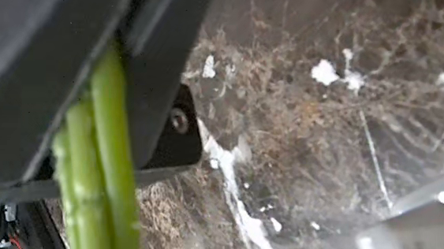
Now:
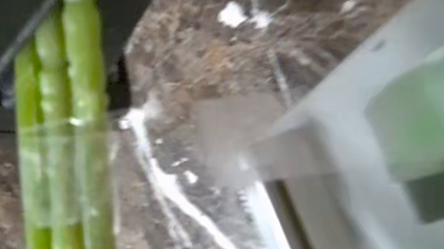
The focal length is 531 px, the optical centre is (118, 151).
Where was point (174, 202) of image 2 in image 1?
[258, 247]
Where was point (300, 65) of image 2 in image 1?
[391, 131]
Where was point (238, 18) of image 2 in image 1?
[330, 76]
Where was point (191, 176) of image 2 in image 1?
[275, 224]
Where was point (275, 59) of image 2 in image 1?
[365, 122]
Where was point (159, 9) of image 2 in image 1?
[253, 59]
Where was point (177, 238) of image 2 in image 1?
out of view
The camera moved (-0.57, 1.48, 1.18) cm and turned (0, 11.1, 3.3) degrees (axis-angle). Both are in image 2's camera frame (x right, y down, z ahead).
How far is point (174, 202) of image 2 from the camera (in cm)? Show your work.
Same point in image 1: (258, 247)
Lens distortion: small, but non-square pixels can throw off triangulation
Estimated depth ≈ 21.0 cm
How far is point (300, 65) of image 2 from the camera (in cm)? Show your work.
Same point in image 1: (391, 131)
Lens distortion: small, but non-square pixels can throw off triangulation
Estimated depth ≈ 16.2 cm
